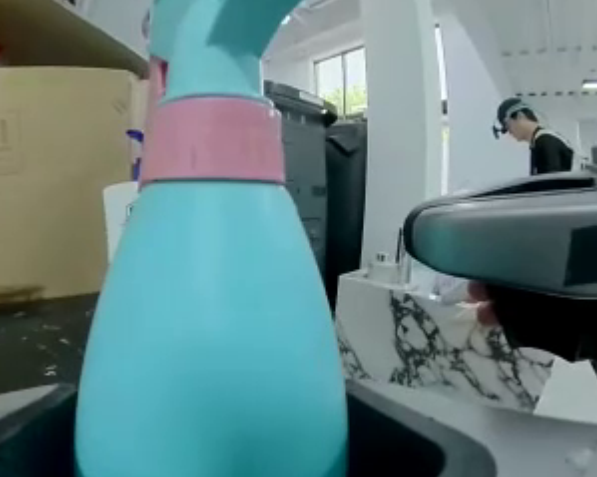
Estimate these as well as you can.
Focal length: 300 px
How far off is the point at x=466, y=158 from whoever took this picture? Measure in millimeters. The camera sees the point at x=466, y=158 at a depth of 5675 millimeters.
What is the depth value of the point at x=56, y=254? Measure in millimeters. The point at x=56, y=254 lies at roughly 273 millimeters from the camera.
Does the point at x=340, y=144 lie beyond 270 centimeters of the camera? nope
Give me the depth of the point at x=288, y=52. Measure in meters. Looking through the camera, the point at x=288, y=52 is about 6.439 meters away.
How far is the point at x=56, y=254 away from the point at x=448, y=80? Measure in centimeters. A straight line from the point at x=56, y=254 to the point at x=448, y=80 would be 700.3 centimeters long.
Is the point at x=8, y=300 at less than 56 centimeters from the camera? yep
